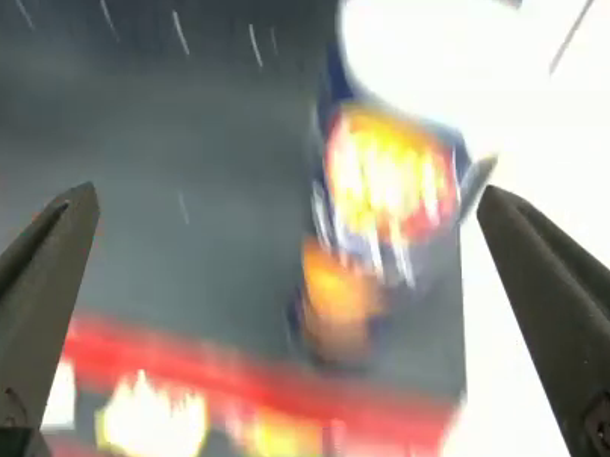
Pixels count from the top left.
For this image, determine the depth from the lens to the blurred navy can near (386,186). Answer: 187 mm
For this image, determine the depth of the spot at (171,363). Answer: 300 mm
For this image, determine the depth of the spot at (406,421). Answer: 300 mm
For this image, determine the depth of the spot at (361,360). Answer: 299 mm
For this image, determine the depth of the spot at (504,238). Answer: 117 mm
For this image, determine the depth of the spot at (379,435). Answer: 307 mm
